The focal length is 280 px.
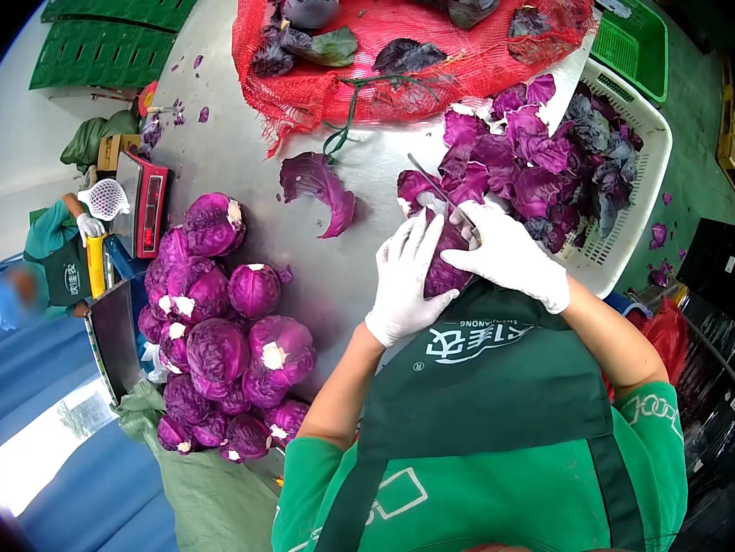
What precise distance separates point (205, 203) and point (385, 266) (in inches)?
13.94

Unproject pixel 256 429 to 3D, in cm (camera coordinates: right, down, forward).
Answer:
(-24.6, 33.5, 52.0)

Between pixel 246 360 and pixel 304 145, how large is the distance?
391 mm

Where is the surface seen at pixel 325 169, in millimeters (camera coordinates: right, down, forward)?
(-71, -176, 442)

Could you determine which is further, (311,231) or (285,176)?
(311,231)

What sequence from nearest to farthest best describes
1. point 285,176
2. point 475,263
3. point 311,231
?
point 475,263 → point 285,176 → point 311,231

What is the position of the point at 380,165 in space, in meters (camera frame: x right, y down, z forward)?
(0.020, -0.176, 0.427)

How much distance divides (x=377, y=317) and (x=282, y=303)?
0.950 ft

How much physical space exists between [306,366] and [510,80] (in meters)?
0.556

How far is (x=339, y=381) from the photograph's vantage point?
34.2 cm

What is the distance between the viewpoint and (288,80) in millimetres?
349

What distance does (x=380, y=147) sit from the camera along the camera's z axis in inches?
16.49

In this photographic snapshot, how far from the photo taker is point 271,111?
394mm

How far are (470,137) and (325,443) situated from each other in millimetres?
435

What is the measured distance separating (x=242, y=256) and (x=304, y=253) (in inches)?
6.21

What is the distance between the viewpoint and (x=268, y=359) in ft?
1.468

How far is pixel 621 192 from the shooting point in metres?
0.531

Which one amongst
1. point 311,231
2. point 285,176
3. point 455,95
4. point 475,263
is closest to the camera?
point 475,263

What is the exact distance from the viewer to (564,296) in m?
0.225

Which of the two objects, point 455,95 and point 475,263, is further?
point 455,95

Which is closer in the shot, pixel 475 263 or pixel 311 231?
pixel 475 263

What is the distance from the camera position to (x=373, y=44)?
34.8cm

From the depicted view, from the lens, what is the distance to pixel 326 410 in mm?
335
